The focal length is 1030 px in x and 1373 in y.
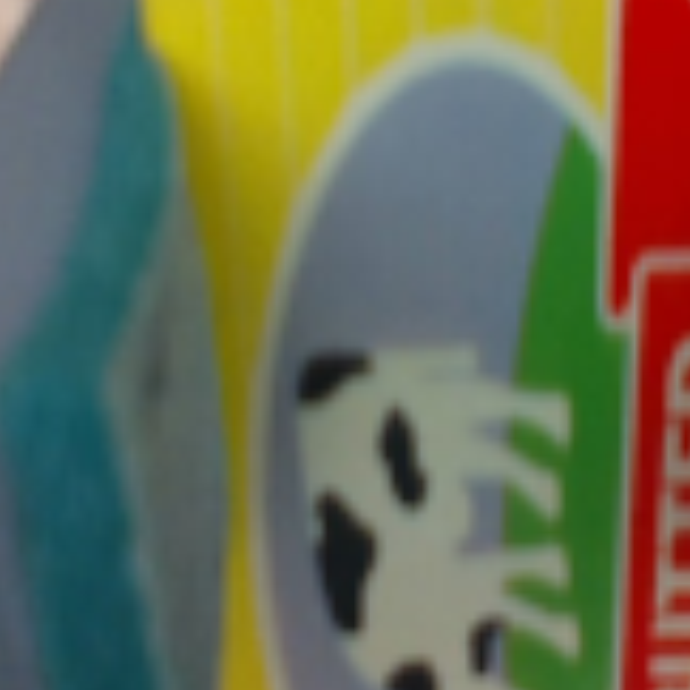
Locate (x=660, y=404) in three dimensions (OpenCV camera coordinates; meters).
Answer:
(0.021, 0.003, 0.069)

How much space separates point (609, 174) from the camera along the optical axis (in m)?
0.06

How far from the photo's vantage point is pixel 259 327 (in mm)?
68

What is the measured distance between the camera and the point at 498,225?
6.5cm

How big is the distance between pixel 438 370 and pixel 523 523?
0.035 ft

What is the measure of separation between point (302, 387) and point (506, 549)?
0.055 feet

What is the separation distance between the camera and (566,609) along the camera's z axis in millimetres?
74

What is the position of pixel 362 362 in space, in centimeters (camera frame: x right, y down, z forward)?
(0.1, 0.1, 6.8)

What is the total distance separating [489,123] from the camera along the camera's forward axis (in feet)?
0.21

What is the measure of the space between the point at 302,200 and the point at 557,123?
16 mm

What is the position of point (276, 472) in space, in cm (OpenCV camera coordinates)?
(-0.5, 0.7, 7.1)

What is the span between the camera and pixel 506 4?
0.06 metres

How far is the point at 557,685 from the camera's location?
7.6 centimetres

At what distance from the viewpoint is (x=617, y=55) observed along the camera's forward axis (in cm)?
6.1

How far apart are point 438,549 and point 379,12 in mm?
28

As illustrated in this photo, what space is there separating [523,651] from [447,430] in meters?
0.01

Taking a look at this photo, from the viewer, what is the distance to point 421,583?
2.90 inches
